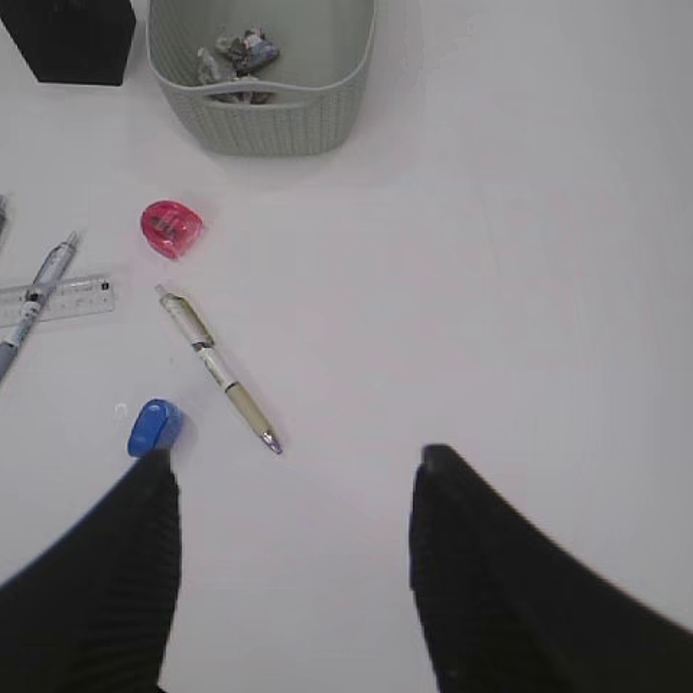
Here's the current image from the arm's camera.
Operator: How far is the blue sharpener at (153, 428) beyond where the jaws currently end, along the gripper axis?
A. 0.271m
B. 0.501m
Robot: A
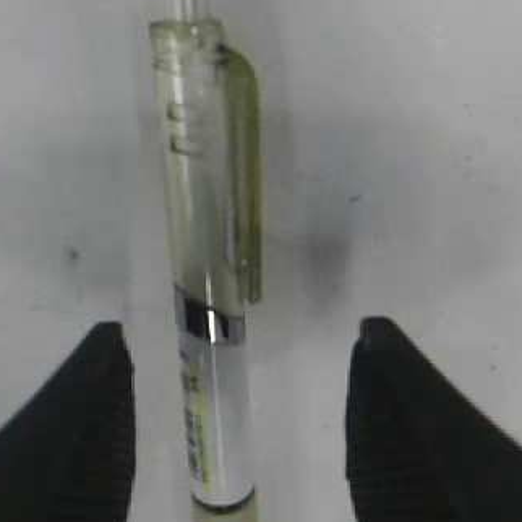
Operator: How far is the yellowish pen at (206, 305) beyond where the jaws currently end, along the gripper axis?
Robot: 0.008m
